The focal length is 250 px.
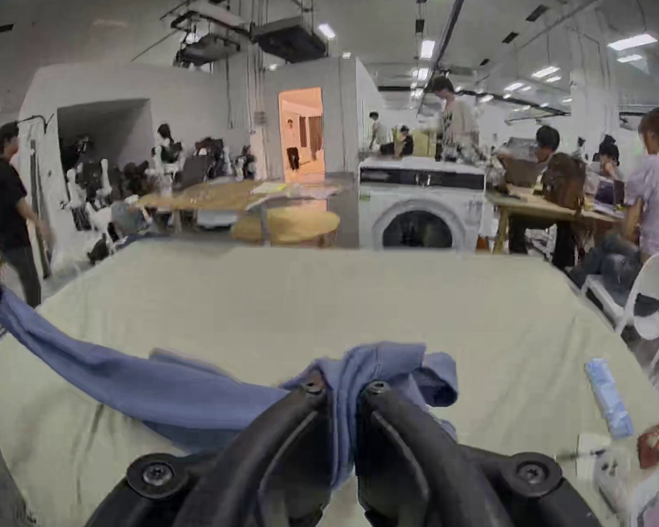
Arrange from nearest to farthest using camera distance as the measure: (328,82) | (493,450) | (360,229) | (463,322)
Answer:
(493,450)
(463,322)
(360,229)
(328,82)

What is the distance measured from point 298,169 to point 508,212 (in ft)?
18.796

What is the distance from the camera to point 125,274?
31.48 inches

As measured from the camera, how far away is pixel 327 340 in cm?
50.2

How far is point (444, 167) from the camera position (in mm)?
979

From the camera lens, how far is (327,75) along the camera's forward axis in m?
4.776

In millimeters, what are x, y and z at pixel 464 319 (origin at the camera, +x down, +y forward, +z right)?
(128, 516, 306)

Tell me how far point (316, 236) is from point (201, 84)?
530.5 centimetres

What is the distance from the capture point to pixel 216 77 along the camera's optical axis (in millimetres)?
4450

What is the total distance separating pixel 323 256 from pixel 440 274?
398 mm

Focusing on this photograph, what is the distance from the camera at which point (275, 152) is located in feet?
19.145

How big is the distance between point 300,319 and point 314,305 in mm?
62

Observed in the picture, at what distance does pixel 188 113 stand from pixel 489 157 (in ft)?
17.730

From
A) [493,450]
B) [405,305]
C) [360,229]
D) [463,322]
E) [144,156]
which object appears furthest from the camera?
[144,156]

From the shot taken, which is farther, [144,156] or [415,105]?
[415,105]

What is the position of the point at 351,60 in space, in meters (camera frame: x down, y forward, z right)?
(-4.596, 4.521, 0.443)

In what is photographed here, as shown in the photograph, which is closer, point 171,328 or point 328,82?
point 171,328

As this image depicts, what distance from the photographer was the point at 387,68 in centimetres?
575.8

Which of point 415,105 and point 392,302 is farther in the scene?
point 415,105

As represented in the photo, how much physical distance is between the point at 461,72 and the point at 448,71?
0.439 meters

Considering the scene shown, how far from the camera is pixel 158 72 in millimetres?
3151

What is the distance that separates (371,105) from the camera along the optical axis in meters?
5.963

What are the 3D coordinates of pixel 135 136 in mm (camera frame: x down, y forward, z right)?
(-2437, 3598, -3817)
